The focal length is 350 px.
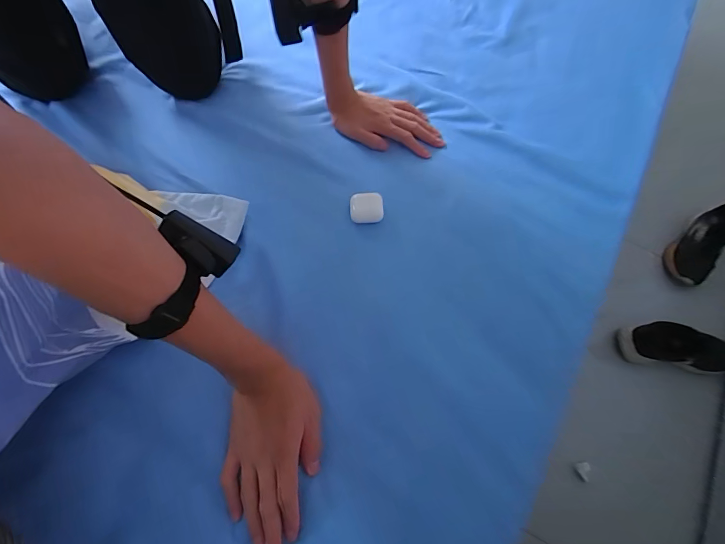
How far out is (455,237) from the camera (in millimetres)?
478

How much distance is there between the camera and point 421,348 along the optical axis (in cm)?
42.2

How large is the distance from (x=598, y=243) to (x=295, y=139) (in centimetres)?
45.5

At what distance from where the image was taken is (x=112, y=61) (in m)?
0.601

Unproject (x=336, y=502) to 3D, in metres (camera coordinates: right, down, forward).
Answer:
(-0.025, 0.230, 0.359)

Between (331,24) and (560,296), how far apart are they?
1.460ft

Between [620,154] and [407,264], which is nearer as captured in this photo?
[407,264]

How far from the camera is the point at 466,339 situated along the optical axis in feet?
1.373

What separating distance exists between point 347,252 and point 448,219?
148 mm

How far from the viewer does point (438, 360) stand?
410 mm

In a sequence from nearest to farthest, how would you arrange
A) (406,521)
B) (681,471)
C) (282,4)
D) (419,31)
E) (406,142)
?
(406,521), (282,4), (406,142), (419,31), (681,471)

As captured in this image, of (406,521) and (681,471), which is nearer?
(406,521)

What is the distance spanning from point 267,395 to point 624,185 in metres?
0.541

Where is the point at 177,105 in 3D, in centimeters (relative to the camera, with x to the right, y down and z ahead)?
(-29.6, -26.9, 57.2)

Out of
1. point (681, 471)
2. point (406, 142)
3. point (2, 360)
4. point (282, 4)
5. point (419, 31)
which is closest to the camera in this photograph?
point (2, 360)

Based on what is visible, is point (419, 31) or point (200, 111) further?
point (419, 31)

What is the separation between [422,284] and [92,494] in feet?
1.328

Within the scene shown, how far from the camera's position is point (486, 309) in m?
0.434

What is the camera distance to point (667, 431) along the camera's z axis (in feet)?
2.543

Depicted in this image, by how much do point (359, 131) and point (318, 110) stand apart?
85 millimetres

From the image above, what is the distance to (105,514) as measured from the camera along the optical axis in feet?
1.138

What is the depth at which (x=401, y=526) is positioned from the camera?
344mm

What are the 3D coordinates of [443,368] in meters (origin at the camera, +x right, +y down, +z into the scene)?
(0.093, 0.110, 0.404)
